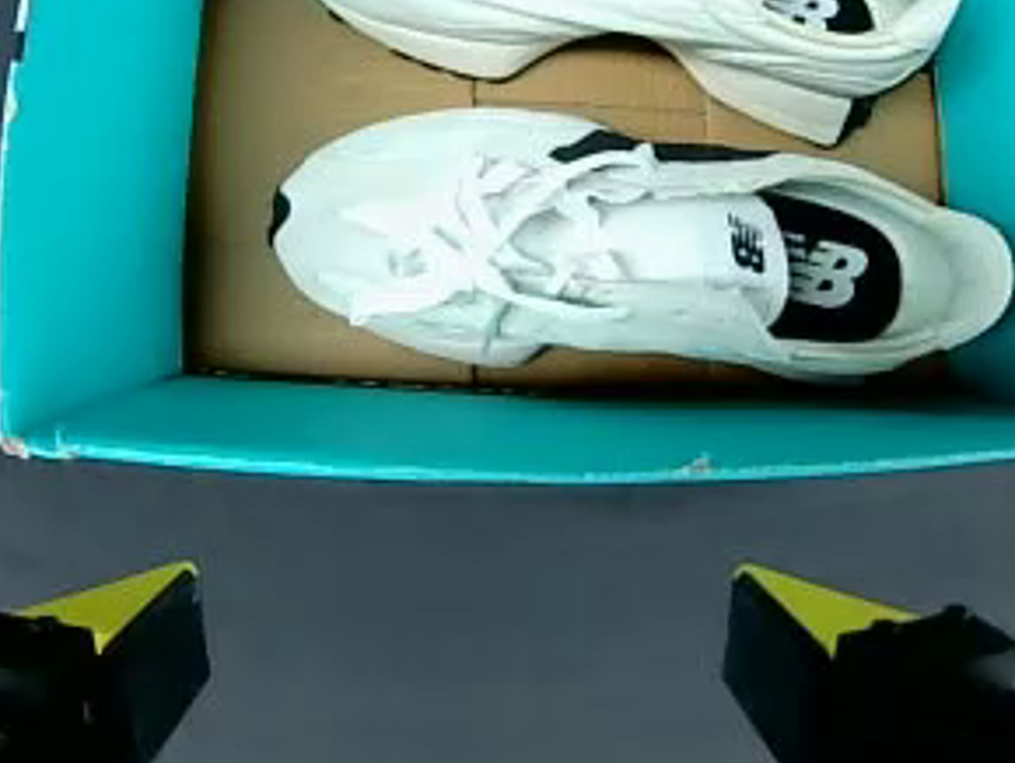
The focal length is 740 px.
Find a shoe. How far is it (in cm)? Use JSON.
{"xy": [474, 236], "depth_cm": 24.9}
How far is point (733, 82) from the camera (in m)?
0.31
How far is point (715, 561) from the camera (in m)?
0.34
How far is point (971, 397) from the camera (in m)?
0.31
